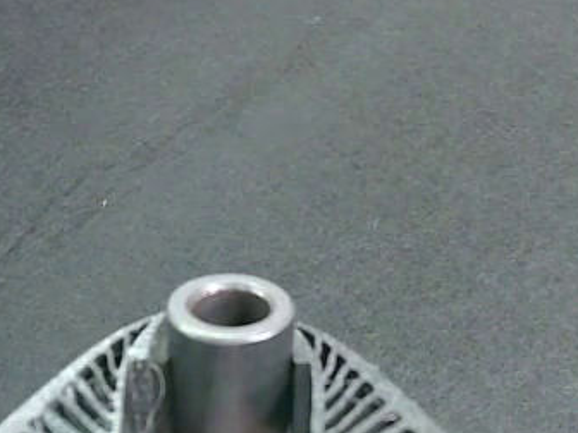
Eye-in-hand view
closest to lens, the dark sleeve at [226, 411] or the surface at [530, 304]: the dark sleeve at [226, 411]
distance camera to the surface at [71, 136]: 0.293 m
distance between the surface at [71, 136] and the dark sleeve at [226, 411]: 0.198 m
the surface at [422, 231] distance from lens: 0.277 m
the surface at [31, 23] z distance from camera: 0.333 m
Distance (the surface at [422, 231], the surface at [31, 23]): 0.190 m
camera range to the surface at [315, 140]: 0.301 m
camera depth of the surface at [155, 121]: 0.301 m
